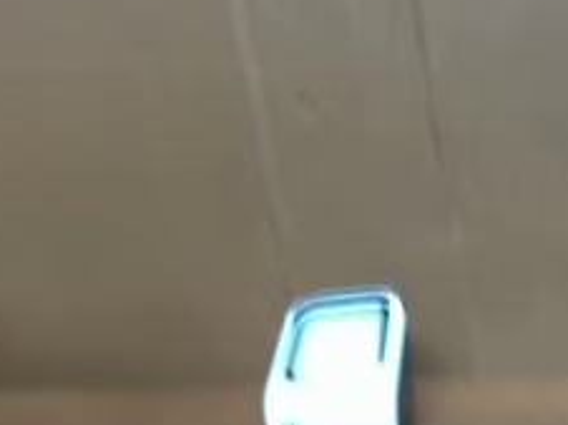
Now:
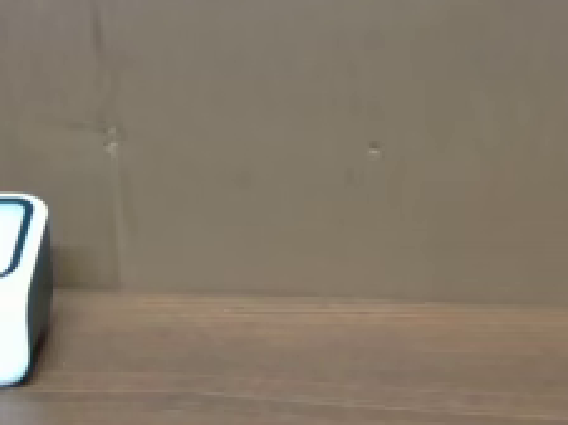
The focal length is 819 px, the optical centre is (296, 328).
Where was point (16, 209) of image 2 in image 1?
[376, 306]
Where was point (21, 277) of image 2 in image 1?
[387, 376]
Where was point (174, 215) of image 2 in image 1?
[525, 295]
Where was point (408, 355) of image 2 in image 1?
out of view
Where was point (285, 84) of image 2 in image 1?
out of view
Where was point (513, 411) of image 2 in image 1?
out of view
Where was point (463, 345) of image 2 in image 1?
out of view
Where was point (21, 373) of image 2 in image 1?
out of view
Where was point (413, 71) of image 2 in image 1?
out of view
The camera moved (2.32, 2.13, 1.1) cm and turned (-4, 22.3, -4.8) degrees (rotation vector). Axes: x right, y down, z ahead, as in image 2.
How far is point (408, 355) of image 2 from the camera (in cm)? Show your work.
In image 1: out of view, so can't triangulate
Estimated depth ≈ 55.7 cm
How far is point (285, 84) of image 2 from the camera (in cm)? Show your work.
In image 1: out of view, so can't triangulate
Estimated depth ≈ 57.9 cm
